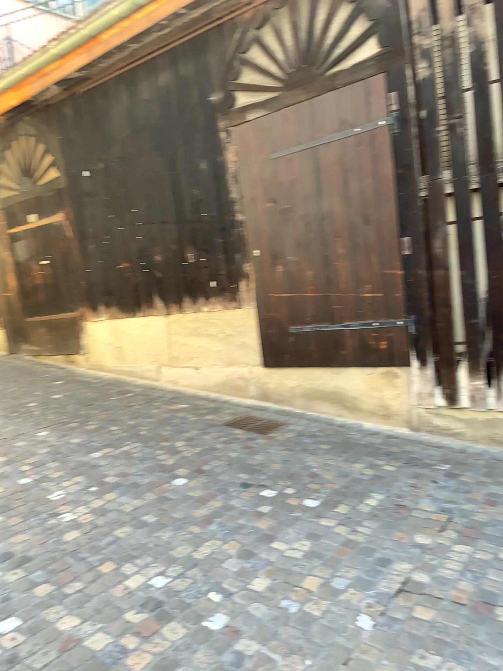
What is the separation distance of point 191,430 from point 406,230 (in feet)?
7.99

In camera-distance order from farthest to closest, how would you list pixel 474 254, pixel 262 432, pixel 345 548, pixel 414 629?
1. pixel 262 432
2. pixel 474 254
3. pixel 345 548
4. pixel 414 629

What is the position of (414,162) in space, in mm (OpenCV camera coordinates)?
(1243, -1316, 4297)

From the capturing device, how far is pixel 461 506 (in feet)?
10.9

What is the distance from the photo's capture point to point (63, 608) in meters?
2.48

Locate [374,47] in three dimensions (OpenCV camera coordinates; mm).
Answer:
(958, -2245, 4379)

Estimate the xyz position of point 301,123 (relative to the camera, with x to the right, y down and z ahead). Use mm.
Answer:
(425, -1832, 4863)

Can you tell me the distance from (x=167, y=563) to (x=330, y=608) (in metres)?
0.86

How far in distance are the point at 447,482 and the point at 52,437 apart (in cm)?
314

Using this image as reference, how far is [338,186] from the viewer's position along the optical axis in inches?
186

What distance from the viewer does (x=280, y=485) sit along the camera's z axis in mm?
3730

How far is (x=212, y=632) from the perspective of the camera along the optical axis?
232 centimetres

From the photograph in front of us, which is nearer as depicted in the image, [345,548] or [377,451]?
[345,548]

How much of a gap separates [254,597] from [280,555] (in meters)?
0.38

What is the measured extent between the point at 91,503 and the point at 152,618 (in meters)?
1.24

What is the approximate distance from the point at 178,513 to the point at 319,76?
3.66 m

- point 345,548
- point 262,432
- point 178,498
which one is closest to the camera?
point 345,548

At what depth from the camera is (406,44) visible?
421cm

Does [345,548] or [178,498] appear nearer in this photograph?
[345,548]

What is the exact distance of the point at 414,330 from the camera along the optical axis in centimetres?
450

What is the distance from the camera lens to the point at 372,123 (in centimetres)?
446

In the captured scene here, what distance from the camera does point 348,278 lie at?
4793 mm

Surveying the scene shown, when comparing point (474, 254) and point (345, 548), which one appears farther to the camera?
point (474, 254)
